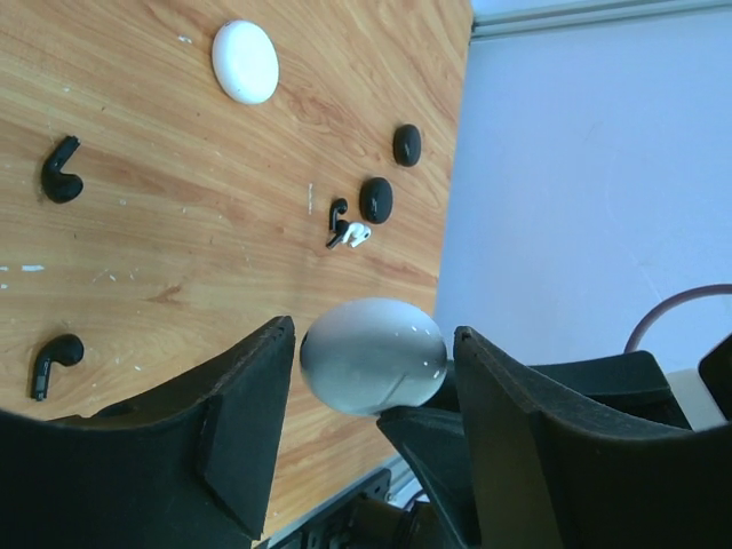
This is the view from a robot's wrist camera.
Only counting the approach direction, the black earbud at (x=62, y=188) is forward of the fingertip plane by 2.8 inches.
